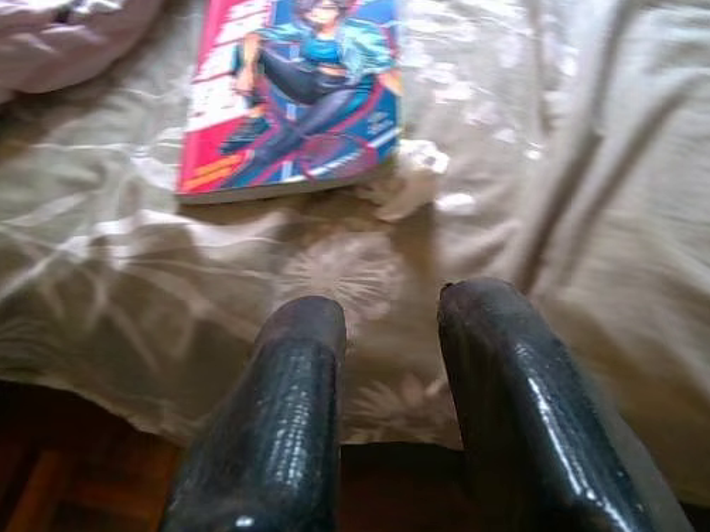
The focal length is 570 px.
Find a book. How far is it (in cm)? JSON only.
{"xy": [294, 94], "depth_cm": 40.3}
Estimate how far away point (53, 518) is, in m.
0.825
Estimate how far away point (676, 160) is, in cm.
37.7
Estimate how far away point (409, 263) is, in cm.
36.2
